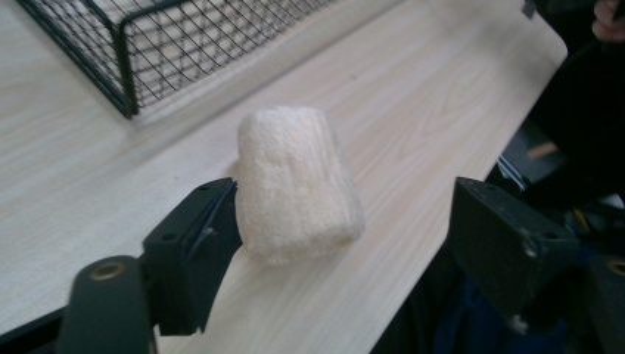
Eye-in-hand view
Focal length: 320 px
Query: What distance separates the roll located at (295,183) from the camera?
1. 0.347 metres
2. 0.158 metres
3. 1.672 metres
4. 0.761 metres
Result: 2. 0.158 metres
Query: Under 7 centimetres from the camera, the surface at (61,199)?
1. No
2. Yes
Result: 1. No
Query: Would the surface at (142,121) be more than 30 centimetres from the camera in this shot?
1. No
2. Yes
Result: 1. No
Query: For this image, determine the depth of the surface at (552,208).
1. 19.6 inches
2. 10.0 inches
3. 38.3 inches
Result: 1. 19.6 inches
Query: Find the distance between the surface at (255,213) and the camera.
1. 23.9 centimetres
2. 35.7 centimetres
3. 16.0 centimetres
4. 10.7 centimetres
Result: 3. 16.0 centimetres
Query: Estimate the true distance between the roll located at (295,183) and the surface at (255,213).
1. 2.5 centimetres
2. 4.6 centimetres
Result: 1. 2.5 centimetres
